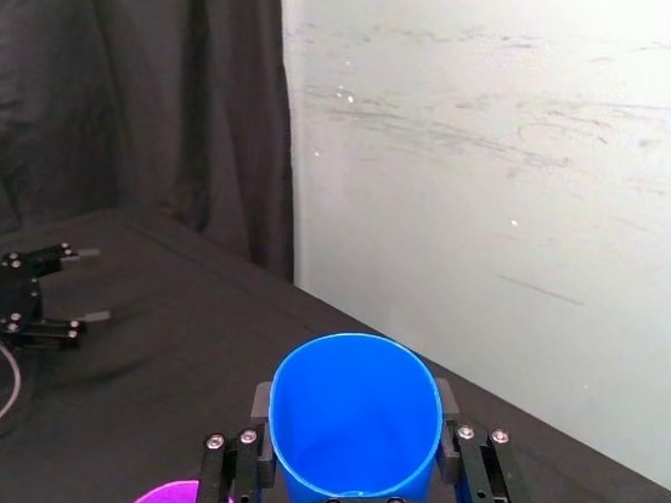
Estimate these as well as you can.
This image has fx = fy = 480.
Is the surface at (x=292, y=309) more in the foreground than the blue cup @ (x=355, y=422)?
A) Yes
B) No
=> B)
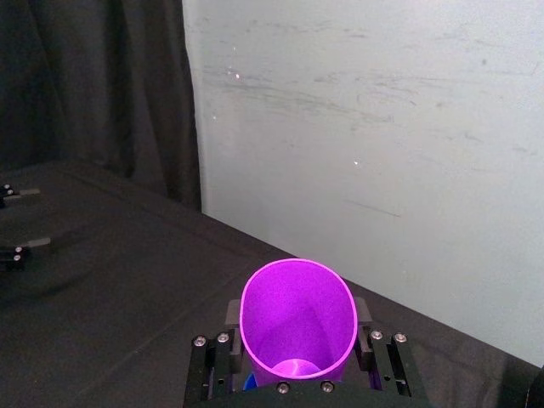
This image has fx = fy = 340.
Is the surface at (x=30, y=219) more in the foreground than the purple cup @ (x=297, y=319)?
A) No
B) Yes
=> A)
